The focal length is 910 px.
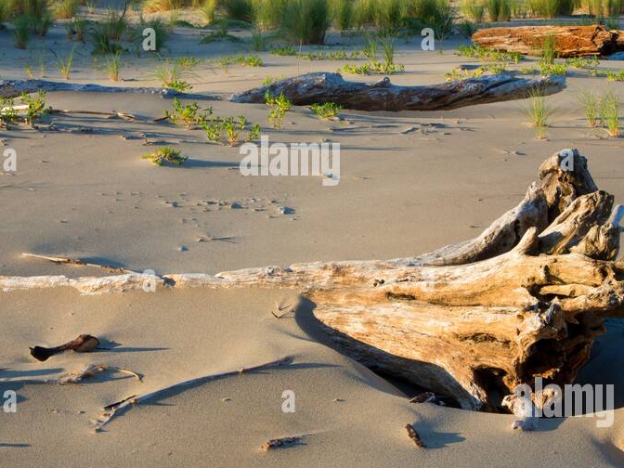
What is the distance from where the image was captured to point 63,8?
14375 mm

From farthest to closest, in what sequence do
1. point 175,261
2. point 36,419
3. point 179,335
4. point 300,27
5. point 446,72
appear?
point 300,27 > point 446,72 > point 175,261 > point 179,335 > point 36,419

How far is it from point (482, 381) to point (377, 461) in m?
0.64

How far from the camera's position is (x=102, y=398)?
2833 millimetres

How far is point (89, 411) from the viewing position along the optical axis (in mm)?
2749

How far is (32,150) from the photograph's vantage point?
6.19 m

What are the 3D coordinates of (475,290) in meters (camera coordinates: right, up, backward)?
(0.56, -0.19, -3.14)

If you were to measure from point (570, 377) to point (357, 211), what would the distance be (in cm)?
225

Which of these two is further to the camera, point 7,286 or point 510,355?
point 7,286

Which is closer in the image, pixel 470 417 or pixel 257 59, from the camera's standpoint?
pixel 470 417

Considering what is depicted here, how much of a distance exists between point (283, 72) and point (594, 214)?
23.3 ft

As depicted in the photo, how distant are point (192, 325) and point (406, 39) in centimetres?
986

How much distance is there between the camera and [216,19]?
14255 mm

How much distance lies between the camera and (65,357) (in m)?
3.11

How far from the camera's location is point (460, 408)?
294 centimetres

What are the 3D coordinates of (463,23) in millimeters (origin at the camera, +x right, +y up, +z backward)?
(2266, 3143, -13589)

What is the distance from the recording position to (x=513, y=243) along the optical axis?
11.6ft

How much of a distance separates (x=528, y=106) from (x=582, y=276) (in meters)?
5.22

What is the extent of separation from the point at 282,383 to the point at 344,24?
1067 centimetres

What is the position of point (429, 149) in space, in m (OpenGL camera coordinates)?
(0.83, 0.60, -6.48)

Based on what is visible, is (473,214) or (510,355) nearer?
(510,355)

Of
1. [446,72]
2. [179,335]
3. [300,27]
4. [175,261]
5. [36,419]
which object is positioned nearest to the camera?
[36,419]

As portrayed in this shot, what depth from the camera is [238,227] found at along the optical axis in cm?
472
